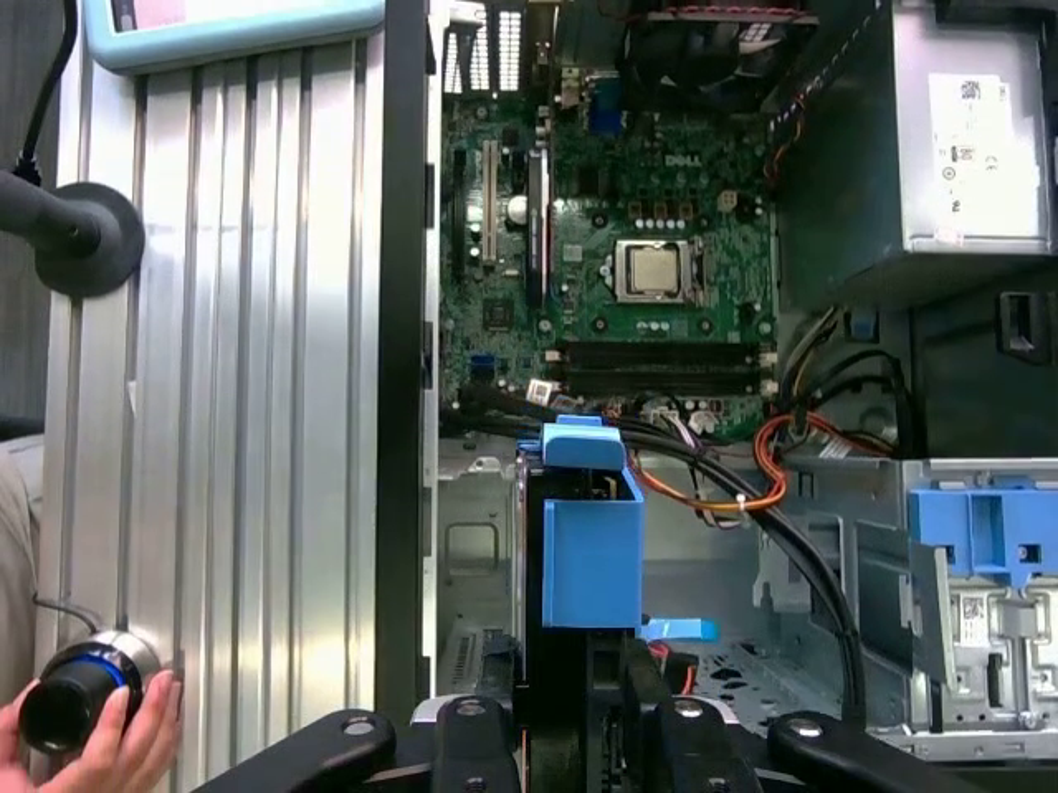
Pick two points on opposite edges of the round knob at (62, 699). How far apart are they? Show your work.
True span ≈ 4.1 cm
Edge pixels: (38, 684), (95, 721)
Span in pixels = sqrt((95 - 38)^2 + (721 - 684)^2) = 68 px
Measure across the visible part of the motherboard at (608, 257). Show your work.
True span ≈ 21.7 cm
Edge pixels: (604, 400), (614, 78)
Span in pixels = sqrt((614 - 604)^2 + (400 - 78)^2) = 322 px
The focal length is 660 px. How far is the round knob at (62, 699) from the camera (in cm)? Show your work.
Distance = focal length * true span / span in pixels = 660 * 4.1 / 68 = 39.8 cm
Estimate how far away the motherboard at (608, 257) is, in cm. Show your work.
Distance = focal length * true span / span in pixels = 660 * 21.7 / 322 = 44.5 cm
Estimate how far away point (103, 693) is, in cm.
40.8
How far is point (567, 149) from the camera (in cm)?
46.6
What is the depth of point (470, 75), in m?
0.433
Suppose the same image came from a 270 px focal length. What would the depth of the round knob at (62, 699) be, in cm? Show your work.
Distance = focal length * true span / span in pixels = 270 * 4.1 / 68 = 16.3 cm
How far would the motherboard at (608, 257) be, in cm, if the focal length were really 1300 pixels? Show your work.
Distance = focal length * true span / span in pixels = 1300 * 21.7 / 322 = 87.6 cm
